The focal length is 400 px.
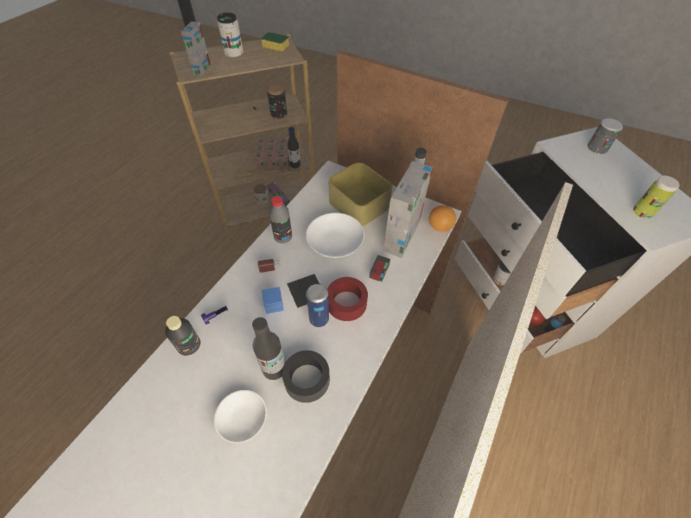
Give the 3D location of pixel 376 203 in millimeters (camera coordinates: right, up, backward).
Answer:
(94, 172, -1241)

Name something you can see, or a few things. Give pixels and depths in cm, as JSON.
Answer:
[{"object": "bin", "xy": [360, 192], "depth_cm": 136.9}, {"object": "bottle", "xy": [280, 220], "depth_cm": 115.1}]

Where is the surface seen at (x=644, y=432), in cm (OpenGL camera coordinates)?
(125.2, -72.8, -168.7)

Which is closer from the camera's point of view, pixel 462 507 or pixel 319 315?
pixel 462 507

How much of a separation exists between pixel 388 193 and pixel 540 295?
0.682m

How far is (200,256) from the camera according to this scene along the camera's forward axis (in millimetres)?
2209

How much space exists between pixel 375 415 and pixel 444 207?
0.971 metres

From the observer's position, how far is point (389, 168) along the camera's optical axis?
1.469 meters

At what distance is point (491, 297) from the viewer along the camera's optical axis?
1781mm

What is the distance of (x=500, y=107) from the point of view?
1.111m

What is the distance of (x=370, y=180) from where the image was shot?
1.344 m

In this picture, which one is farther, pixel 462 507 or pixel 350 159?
pixel 350 159

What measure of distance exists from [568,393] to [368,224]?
125.7 centimetres

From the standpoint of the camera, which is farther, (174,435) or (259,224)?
(259,224)

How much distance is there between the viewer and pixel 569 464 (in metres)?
1.609

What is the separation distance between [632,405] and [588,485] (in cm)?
43.4

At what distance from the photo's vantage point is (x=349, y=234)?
49.23 inches

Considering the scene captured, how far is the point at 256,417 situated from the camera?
91.7cm
